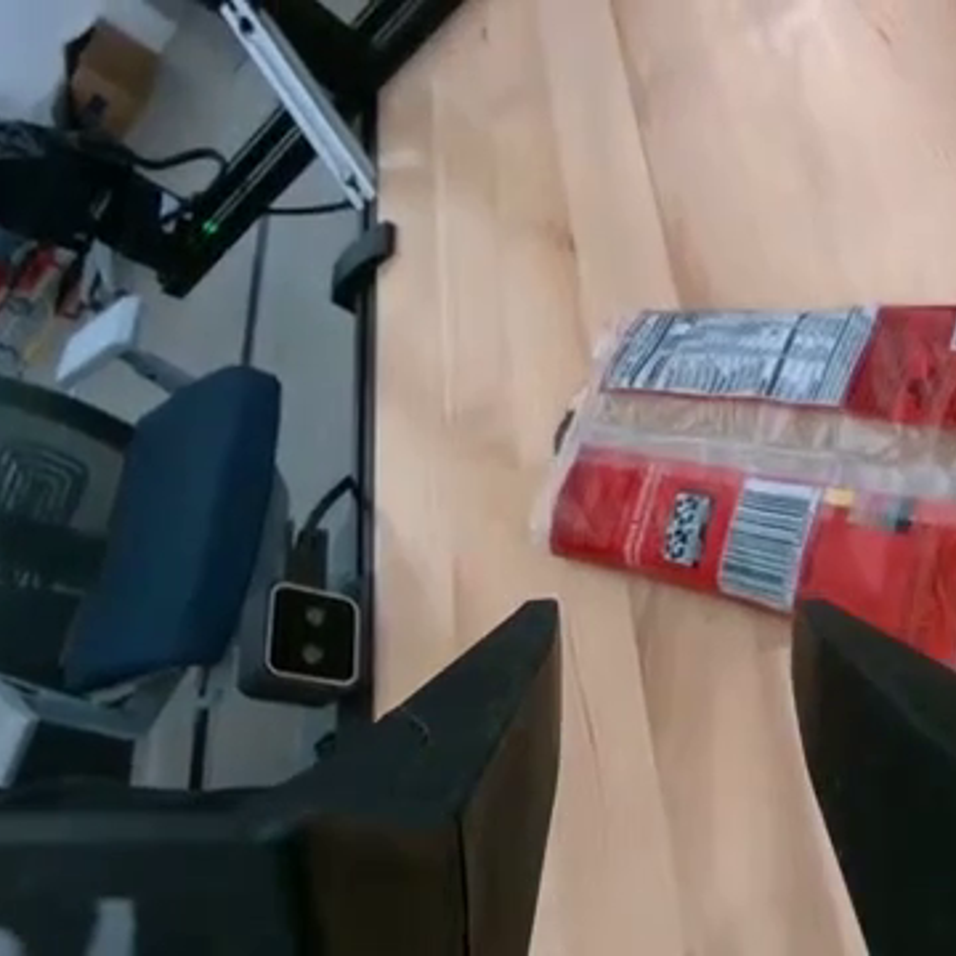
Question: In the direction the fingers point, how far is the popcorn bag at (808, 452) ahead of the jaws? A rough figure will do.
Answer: 6 inches.

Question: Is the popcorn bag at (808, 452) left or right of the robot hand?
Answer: Right.

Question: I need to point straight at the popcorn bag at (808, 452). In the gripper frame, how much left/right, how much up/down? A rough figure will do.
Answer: Right: 2 inches, then down: 1 inch.

